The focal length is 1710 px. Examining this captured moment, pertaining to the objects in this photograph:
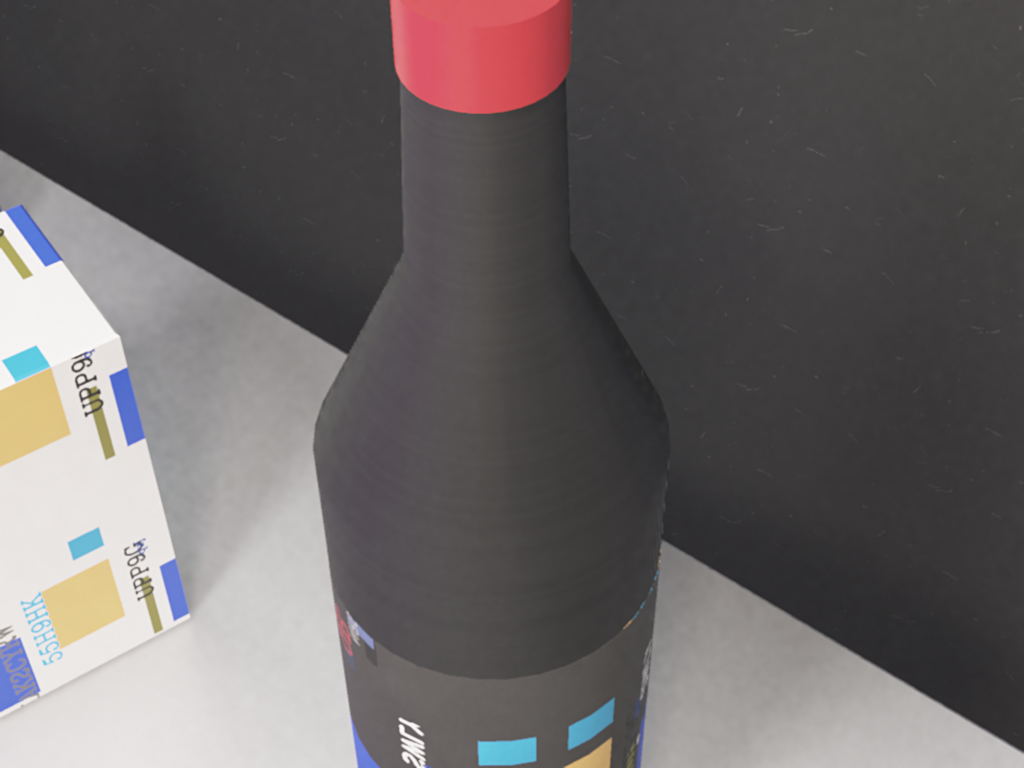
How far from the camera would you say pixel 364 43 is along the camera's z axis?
29.17 inches

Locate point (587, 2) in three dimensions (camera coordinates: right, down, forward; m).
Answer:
(0.028, -0.143, 0.640)

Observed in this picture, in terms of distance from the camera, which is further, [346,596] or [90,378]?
[90,378]

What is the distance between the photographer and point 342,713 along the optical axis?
533 mm

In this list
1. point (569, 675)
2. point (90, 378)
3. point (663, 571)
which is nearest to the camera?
point (569, 675)

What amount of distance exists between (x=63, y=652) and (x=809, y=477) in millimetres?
333

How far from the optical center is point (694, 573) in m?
0.57

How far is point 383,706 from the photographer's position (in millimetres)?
391

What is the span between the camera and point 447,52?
0.27 metres

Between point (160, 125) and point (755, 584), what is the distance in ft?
1.27

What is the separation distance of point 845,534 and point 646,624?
0.36 m

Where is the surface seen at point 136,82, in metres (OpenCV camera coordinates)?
(-0.194, -0.156, 0.882)

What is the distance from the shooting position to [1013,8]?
1.721 ft

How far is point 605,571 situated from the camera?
1.148 ft

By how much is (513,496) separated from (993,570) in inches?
16.08

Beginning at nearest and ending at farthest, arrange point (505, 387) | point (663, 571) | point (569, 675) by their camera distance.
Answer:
point (505, 387) < point (569, 675) < point (663, 571)

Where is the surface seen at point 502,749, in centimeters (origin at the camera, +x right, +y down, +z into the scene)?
(-0.2, 8.2, 38.6)

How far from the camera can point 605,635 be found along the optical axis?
368 millimetres

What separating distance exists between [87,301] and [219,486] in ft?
0.46

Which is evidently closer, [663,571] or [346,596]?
[346,596]

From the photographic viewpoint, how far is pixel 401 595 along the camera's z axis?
13.80 inches

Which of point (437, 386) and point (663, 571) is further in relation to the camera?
point (663, 571)

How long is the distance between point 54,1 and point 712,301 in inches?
15.95
